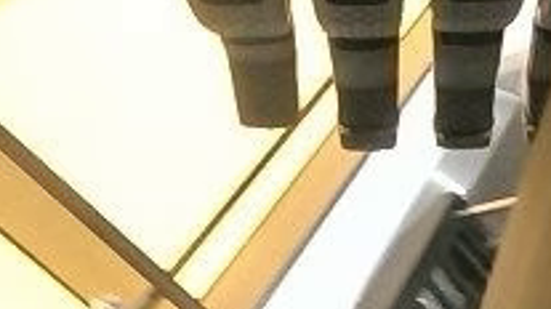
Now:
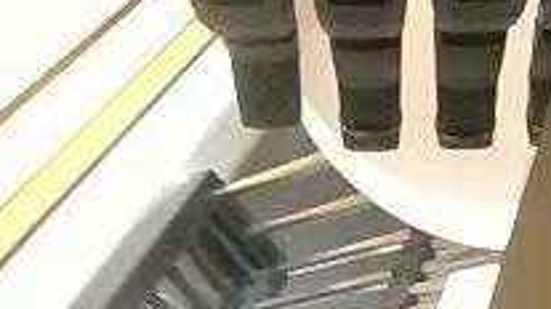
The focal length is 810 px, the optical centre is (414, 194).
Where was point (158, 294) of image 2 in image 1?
[419, 300]
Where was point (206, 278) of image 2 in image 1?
[454, 286]
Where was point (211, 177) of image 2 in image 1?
[454, 198]
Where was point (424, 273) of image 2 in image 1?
out of view
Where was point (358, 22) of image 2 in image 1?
on the gripper
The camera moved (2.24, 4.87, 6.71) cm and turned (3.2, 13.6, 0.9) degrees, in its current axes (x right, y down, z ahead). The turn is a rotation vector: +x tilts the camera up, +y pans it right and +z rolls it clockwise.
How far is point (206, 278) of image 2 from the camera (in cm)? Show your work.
In image 1: (454, 286)
Lens distortion: small
With the camera's turn undone = (454, 286) rotated by (-3.2, -13.6, -0.9) degrees = (261, 335)
Shift in y = 335 - 278 = 57 px
Pixels from centre = 335 - 194 = 141 px
Depth = (focal length * move down - pixels from centre * move ahead) / shift = (810 * 4.87 - 141 * 6.71) / 57 = (3944.7 - 946.11) / 57 = 2998.59 / 57 = 52.6 cm
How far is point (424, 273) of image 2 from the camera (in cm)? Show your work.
In image 1: out of view, so can't triangulate
Estimated depth ~ 42.9 cm
